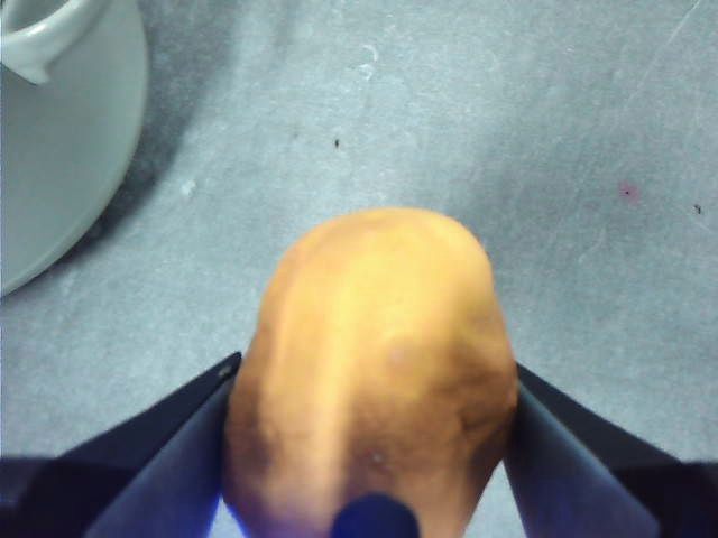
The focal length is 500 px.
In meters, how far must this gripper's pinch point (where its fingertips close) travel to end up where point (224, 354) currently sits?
0.154

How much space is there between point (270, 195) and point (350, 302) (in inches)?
7.94

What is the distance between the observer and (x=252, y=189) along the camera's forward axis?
0.282 metres

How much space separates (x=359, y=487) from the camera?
81 millimetres

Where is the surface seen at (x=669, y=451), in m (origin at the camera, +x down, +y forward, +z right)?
(0.090, 0.248, 0.147)

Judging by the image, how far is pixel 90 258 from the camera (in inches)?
10.98

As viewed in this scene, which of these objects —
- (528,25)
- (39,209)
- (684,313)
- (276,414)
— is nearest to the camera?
(276,414)

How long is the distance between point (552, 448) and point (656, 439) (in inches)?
7.69

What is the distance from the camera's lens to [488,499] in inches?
9.76

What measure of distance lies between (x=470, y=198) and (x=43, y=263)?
21.8 centimetres

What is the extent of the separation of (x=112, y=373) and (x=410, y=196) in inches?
7.24

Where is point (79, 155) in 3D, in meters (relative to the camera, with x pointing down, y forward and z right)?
(-0.050, 0.225, -0.128)

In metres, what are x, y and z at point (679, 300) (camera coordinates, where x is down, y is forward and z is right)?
(0.017, 0.260, 0.159)

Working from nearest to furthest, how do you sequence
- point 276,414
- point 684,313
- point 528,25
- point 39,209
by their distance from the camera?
point 276,414 → point 39,209 → point 684,313 → point 528,25

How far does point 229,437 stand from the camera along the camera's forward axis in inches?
3.94

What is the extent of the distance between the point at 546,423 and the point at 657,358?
19.6cm

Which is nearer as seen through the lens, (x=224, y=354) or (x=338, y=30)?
(x=224, y=354)

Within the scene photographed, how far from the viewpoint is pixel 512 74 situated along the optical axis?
28.6 centimetres

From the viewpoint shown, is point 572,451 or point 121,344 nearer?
point 572,451

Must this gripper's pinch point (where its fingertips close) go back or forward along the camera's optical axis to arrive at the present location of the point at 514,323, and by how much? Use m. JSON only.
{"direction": "forward", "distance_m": 0.129}

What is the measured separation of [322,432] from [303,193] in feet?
0.690

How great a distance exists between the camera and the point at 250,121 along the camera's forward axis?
28.9cm

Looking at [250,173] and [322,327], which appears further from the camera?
[250,173]

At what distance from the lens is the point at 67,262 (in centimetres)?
27.9

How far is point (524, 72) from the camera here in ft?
0.939

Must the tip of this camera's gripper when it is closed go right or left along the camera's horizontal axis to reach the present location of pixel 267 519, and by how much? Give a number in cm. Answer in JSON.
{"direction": "left", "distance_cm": 1.7}

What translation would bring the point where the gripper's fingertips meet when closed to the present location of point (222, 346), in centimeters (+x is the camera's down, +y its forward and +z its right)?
(1.6, 13.4, -7.7)
